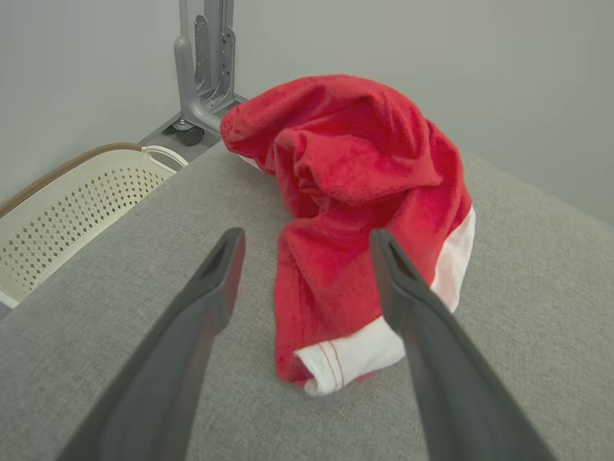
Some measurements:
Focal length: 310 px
Q: When you look at this photo, can you tell me which of the two, pixel (50, 167) or pixel (340, 259), is positioned farther away from the camera that took it? Tell me briefly.
A: Pixel (50, 167), it's more distant.
Q: For this photo, is pixel (535, 106) or the garment located at (349, 210) closer to the camera? Tell me briefly.
A: The garment located at (349, 210).
Q: Find the distance between pixel (335, 334) and the camera. Tell me briefly.
A: Close to 16.3 cm.
